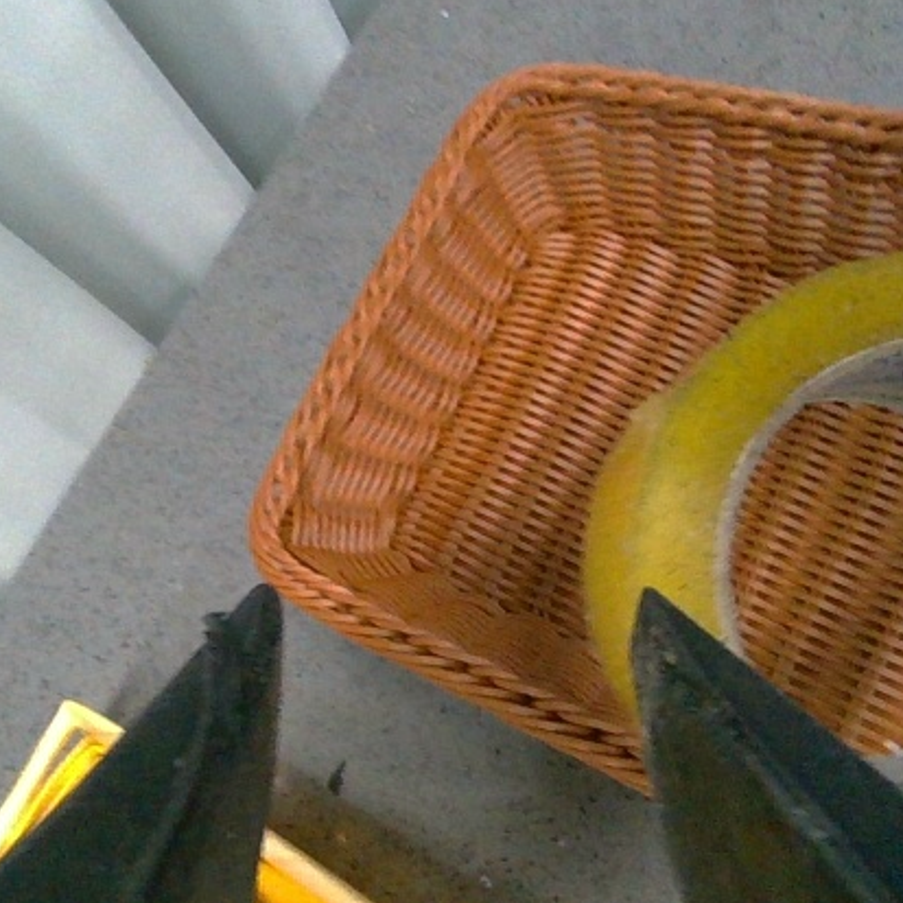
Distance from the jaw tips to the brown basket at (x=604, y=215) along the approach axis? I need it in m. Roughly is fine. 0.31 meters
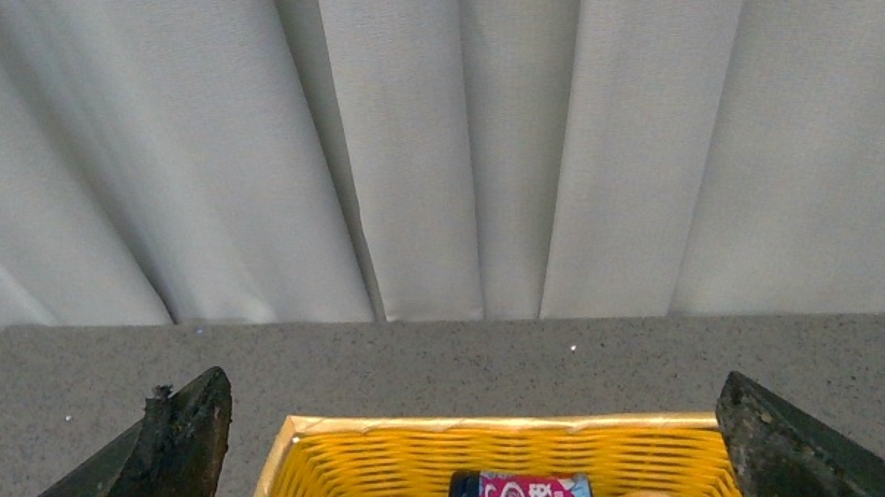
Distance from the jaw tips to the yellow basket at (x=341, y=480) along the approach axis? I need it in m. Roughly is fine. 0.18 meters
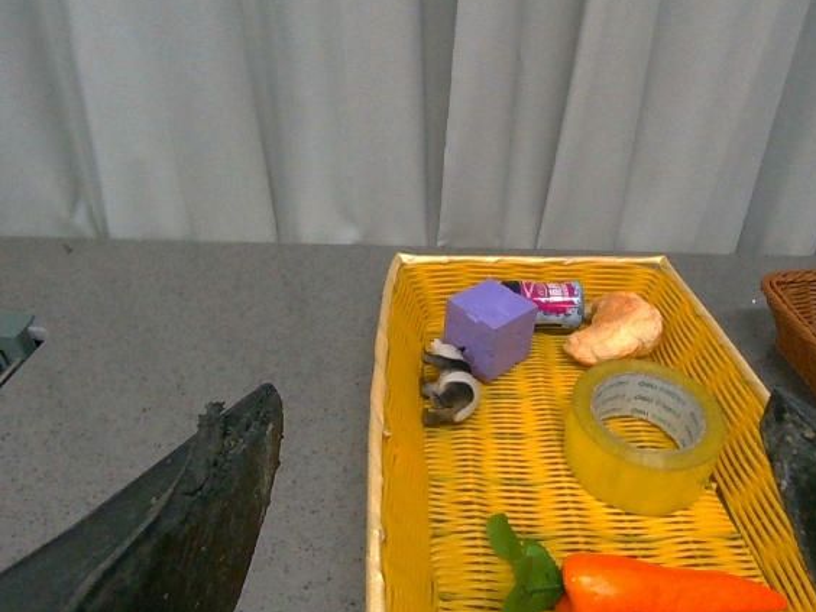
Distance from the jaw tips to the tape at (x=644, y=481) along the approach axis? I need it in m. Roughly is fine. 0.19 meters
